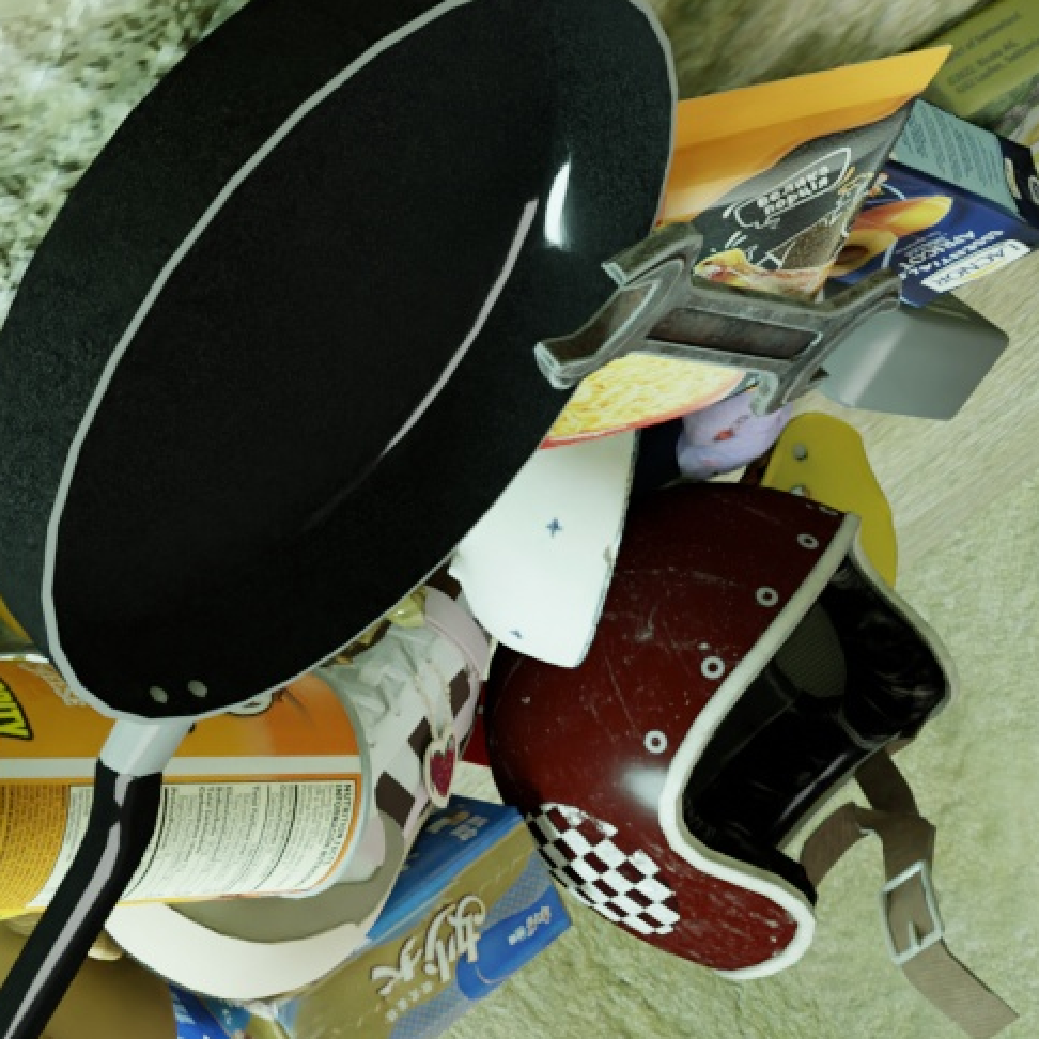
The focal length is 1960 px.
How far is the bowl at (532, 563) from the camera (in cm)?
82.3
